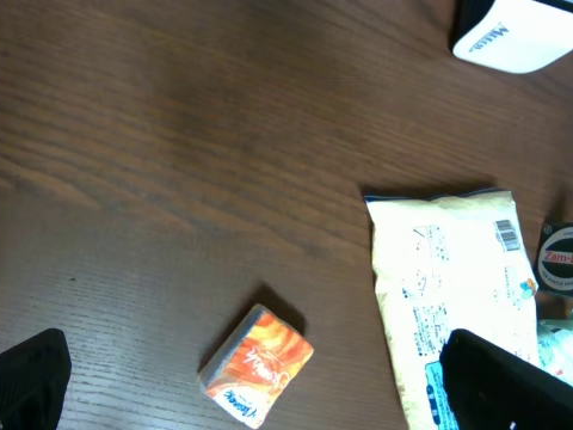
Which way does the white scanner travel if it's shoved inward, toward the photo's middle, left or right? Left.
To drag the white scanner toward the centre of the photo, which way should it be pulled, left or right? Left.
